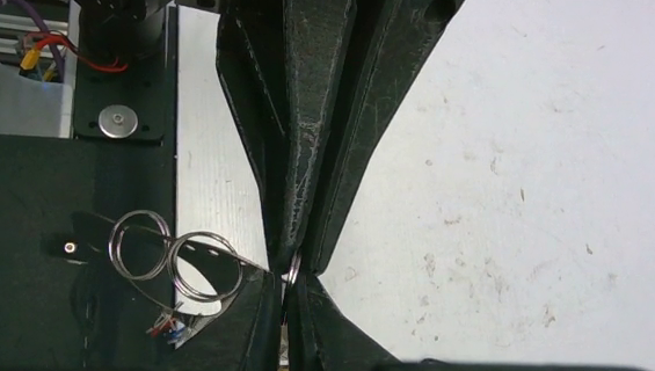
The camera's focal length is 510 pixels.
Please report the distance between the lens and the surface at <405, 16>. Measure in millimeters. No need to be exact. 125 mm.
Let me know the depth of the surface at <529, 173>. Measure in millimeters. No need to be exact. 543 mm.
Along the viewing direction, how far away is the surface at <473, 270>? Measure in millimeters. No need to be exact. 477 mm.
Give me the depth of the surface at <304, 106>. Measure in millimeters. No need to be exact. 127 mm.
